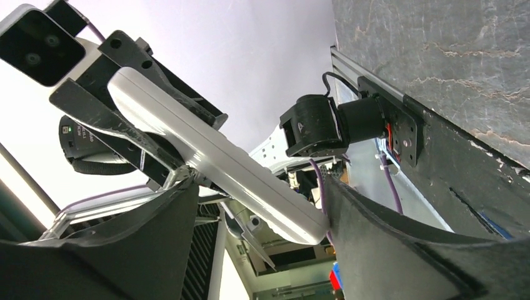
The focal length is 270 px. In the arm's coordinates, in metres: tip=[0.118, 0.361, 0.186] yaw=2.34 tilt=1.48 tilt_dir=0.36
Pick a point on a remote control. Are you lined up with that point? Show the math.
Remote control: at (212, 156)
Going straight down, the gripper lands: right of the picture
Offset right in the picture ≈ -0.029 m
Offset up in the picture ≈ 0.014 m
Picture right, in the arm's axes = (cos(yaw), sin(yaw)) = (cos(2.34), sin(2.34)) = (-0.696, 0.718)
Picture up, in the arm's axes = (-sin(yaw), cos(yaw)) = (-0.718, -0.696)
Move = offset right · picture right + offset up · picture up = -0.029 · (-0.696, 0.718) + 0.014 · (-0.718, -0.696) = (0.010, -0.031) m
Target = tip + move = (0.118, 0.361) + (0.010, -0.031) = (0.128, 0.330) m
Distance to move = √(0.010² + (-0.031)²) = 0.033 m
Lined up (within 0.02 m)? 0.033 ≥ 0.02, so no
